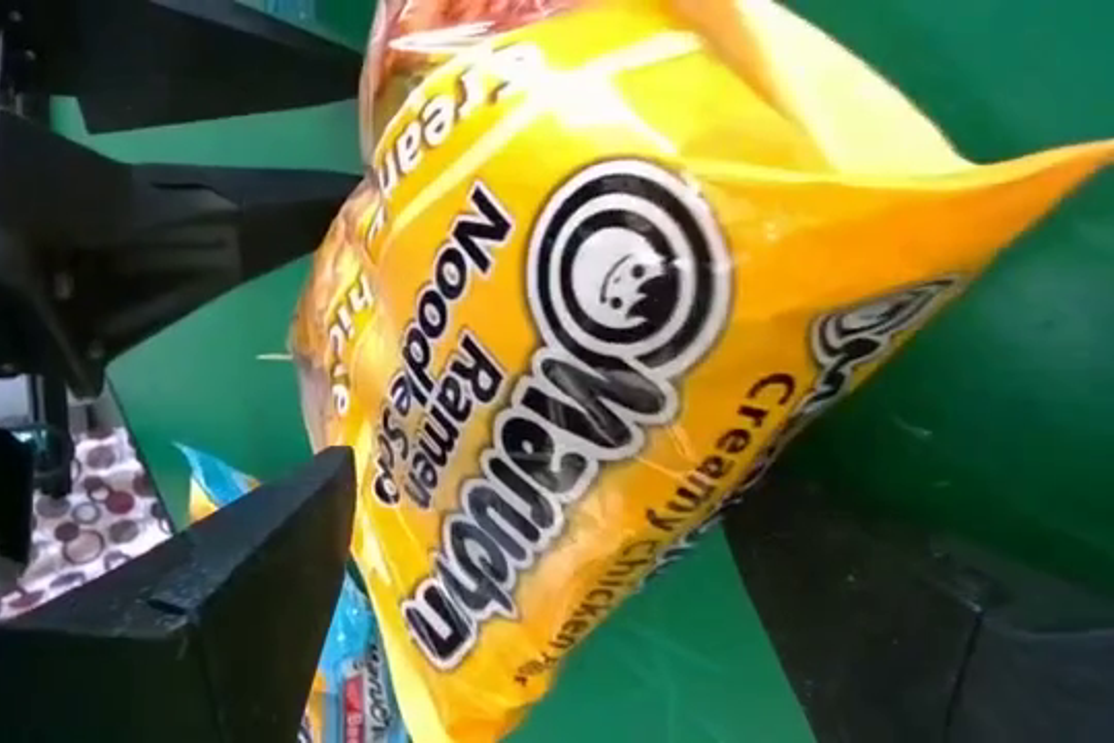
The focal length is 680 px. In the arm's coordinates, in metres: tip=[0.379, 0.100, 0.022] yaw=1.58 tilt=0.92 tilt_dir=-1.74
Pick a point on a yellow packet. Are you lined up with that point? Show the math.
Yellow packet: at (558, 391)
Spot straight below the gripper: (557, 486)
Offset right in the image ≈ 0.017 m
Offset up in the image ≈ 0.022 m
Image right, in the arm's axes = (cos(yaw), sin(yaw)) = (cos(1.58), sin(1.58)) = (-0.009, 1.000)
Image up, in the arm's axes = (-sin(yaw), cos(yaw)) = (-1.000, -0.009)
Move = offset right · image right + offset up · image up = 0.017 · (-0.009, 1.000) + 0.022 · (-1.000, -0.009) = (-0.022, 0.017) m
New position = tip + move = (0.379, 0.100) + (-0.022, 0.017) = (0.357, 0.117) m
Distance to move = √((-0.022)² + 0.017²) = 0.028 m
Lined up (within 0.02 m)? 0.028 ≥ 0.02, so no
